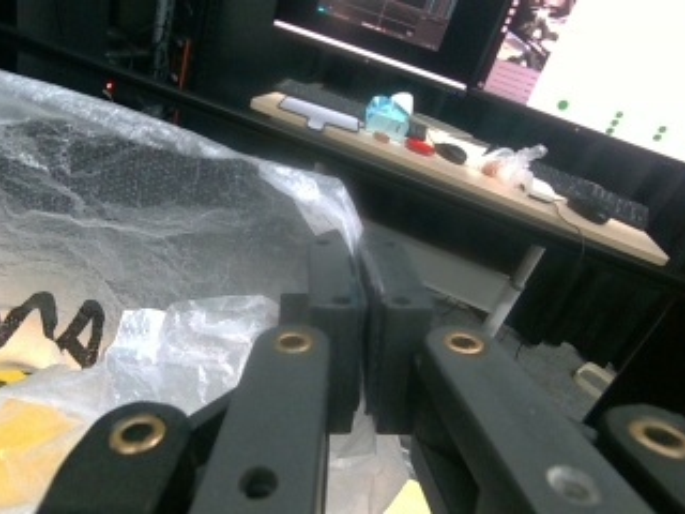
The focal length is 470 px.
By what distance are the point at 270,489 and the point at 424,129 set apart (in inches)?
51.79

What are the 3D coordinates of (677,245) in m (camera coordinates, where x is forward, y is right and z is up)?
(1.708, 1.179, 0.041)

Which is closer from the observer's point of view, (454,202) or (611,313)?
(454,202)

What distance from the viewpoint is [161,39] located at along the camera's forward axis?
1.718 metres

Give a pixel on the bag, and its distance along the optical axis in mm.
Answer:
(22, 215), 156 mm

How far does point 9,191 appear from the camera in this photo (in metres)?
0.153

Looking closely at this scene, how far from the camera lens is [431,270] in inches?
64.08

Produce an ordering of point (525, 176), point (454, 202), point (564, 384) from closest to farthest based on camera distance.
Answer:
point (454, 202) → point (525, 176) → point (564, 384)

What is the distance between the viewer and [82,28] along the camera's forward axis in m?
1.232

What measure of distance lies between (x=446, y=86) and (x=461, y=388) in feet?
4.581

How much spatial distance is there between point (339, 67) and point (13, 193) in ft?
5.100

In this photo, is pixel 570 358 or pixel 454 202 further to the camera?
pixel 570 358

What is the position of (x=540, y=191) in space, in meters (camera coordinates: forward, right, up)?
(1.091, 0.451, 0.149)

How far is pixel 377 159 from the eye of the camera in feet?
3.255

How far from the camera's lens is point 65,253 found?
161mm

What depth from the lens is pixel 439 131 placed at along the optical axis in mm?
1401

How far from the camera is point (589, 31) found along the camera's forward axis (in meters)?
1.178

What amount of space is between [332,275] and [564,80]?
135.8 centimetres
